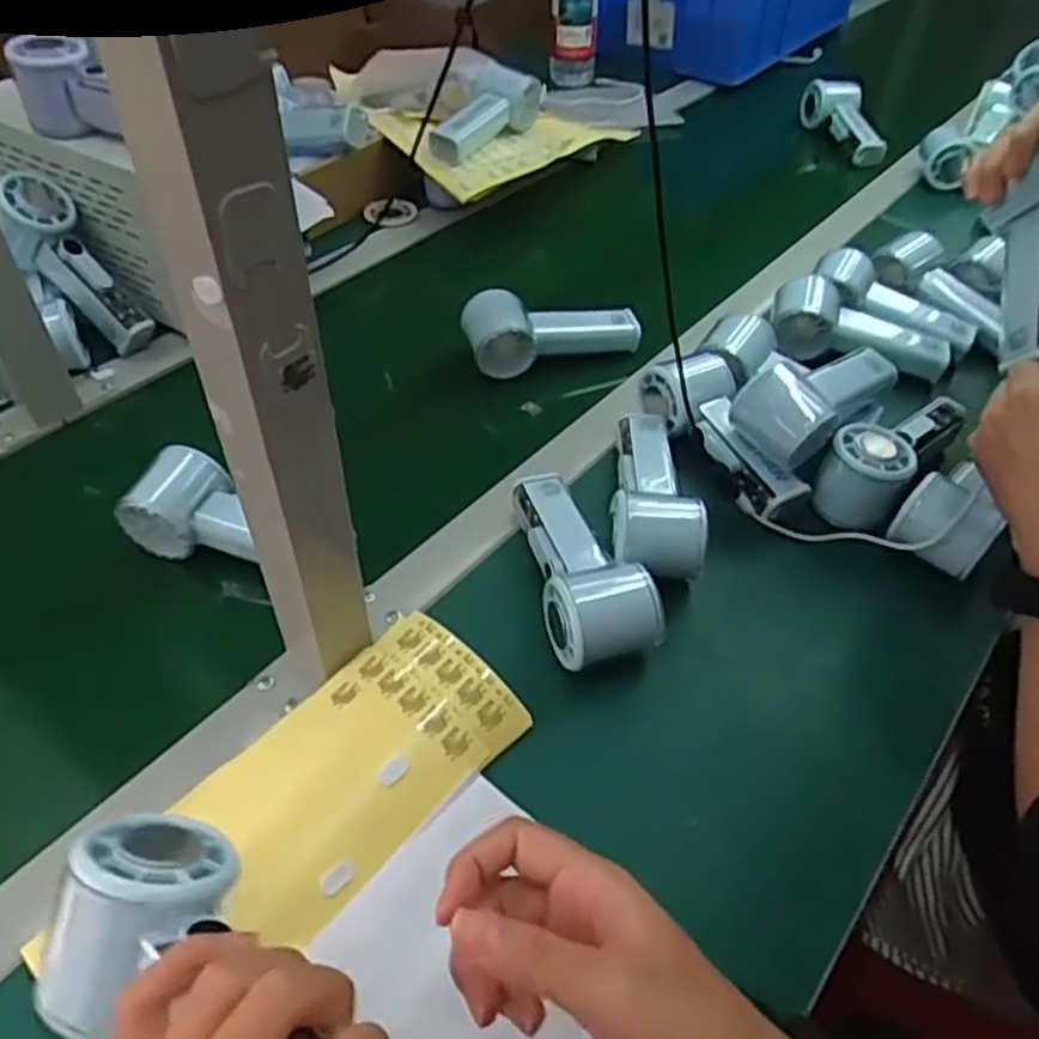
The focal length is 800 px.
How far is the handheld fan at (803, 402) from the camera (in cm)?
59.8
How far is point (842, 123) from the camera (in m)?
0.990
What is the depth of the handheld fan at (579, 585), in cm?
52.4
